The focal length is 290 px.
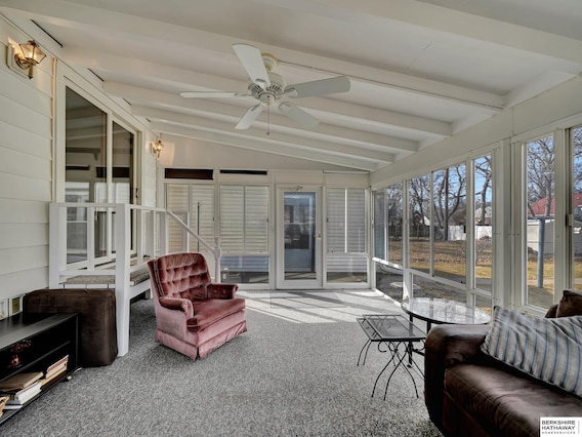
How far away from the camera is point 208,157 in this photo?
552 cm

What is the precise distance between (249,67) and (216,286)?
2.60 metres

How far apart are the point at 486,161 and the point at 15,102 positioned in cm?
435

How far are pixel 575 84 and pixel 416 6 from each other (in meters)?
1.36

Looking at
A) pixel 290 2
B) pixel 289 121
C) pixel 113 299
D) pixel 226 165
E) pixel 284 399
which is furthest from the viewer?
pixel 226 165

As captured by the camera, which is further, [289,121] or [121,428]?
[289,121]

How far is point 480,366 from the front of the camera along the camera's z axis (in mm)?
1738

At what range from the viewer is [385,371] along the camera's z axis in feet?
8.34

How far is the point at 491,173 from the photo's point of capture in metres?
2.88

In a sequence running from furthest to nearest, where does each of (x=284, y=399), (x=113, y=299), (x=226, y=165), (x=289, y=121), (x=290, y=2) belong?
(x=226, y=165) → (x=289, y=121) → (x=113, y=299) → (x=284, y=399) → (x=290, y=2)

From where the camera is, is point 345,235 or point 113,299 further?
point 345,235

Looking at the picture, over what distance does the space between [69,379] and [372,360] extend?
2660 millimetres

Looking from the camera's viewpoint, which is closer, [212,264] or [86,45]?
[86,45]

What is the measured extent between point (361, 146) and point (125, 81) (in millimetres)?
3465

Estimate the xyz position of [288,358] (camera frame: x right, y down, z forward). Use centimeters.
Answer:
(-3, 136, 278)

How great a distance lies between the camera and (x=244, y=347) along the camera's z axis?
3039 mm

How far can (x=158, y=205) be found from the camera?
5.33 m

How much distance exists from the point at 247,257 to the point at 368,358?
3383mm

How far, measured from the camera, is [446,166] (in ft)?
11.7

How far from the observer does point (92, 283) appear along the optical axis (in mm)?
2757

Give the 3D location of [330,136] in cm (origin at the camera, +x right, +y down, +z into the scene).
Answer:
(57, -118, 416)

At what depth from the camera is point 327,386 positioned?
7.58 ft

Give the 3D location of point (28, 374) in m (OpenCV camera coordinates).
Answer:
(-1.92, 1.14, 2.07)
